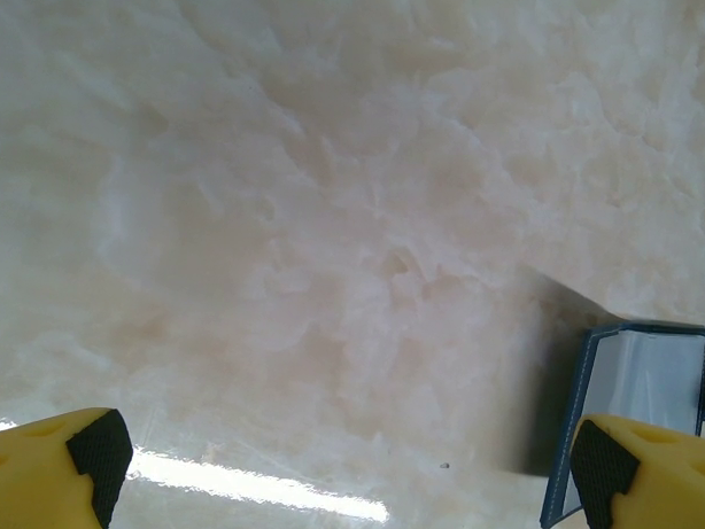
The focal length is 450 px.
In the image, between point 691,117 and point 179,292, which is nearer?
point 179,292

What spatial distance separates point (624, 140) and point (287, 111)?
0.199 metres

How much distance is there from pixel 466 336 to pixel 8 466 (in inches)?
7.92

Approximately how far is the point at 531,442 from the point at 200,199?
219mm

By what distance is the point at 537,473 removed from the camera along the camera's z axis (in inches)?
10.18

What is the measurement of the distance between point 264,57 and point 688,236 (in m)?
0.281

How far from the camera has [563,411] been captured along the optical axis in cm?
26.2

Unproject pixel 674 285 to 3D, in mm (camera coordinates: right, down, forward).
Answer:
(206, 13, 289)

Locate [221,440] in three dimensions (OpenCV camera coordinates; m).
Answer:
(-0.056, 0.075, 0.192)

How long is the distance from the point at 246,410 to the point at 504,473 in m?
0.151

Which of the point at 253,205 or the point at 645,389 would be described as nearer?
the point at 253,205

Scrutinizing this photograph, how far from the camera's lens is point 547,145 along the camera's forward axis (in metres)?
0.244

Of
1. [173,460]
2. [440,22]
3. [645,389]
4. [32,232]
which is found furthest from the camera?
[645,389]

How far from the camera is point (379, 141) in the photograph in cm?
20.9

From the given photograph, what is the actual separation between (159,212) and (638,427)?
167mm

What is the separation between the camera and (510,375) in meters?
0.246

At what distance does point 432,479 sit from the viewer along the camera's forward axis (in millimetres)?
232

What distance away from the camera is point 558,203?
0.819ft

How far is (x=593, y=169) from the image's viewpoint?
257 millimetres

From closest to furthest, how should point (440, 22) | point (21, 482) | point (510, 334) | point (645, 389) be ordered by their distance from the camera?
point (21, 482)
point (440, 22)
point (510, 334)
point (645, 389)

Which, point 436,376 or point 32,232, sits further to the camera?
point 436,376

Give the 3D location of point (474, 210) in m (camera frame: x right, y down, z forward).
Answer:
(0.062, -0.027, 0.230)

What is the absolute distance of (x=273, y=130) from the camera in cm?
19.1
